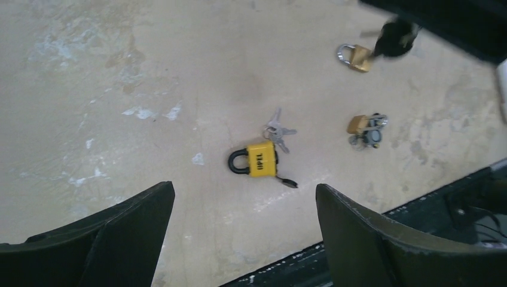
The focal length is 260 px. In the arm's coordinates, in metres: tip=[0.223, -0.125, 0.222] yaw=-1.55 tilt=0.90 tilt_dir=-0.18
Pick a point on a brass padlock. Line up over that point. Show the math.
Brass padlock: pixel (360, 64)
Going straight down, the gripper lands at: (211, 168)
Error right in the picture ≈ 0.229 m
Error up in the picture ≈ 0.163 m
Picture right, in the arm's axes = (cos(yaw), sin(yaw)) = (cos(-1.55), sin(-1.55)) = (0.021, -1.000)
Picture up, in the arm's axes = (-sin(yaw), cos(yaw)) = (1.000, 0.021)
Move = error right × picture right + error up × picture up = 0.229 × (0.021, -1.000) + 0.163 × (1.000, 0.021) = (0.168, -0.226) m
New position = tip + move = (0.223, -0.125) + (0.168, -0.226) = (0.391, -0.351) m
Distance to move = √(0.168² + (-0.226)²) = 0.282 m
Lined up before moving (within 0.02 m)? 0.282 ≥ 0.02, so no
